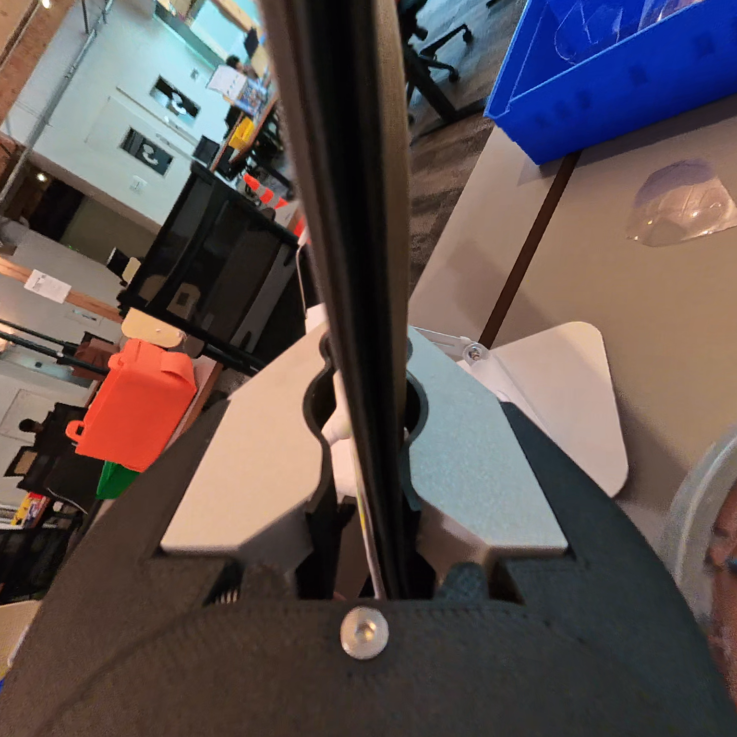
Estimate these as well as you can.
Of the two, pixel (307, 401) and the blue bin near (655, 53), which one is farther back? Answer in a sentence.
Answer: Comparing the blue bin near (655, 53) and pixel (307, 401), the more distant object is the blue bin near (655, 53).
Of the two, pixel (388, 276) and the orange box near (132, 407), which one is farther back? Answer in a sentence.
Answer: Comparing the orange box near (132, 407) and pixel (388, 276), the more distant object is the orange box near (132, 407).
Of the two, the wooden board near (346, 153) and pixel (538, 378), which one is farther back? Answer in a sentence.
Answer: Comparing pixel (538, 378) and the wooden board near (346, 153), the more distant object is pixel (538, 378).
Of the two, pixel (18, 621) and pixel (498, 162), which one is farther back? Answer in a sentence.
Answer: Comparing pixel (498, 162) and pixel (18, 621), the more distant object is pixel (18, 621).
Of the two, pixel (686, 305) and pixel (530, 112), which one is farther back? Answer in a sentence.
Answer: Comparing pixel (530, 112) and pixel (686, 305), the more distant object is pixel (530, 112).
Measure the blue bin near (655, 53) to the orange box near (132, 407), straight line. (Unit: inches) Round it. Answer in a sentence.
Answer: Taking depth into account, the blue bin near (655, 53) and the orange box near (132, 407) are 63 inches apart.
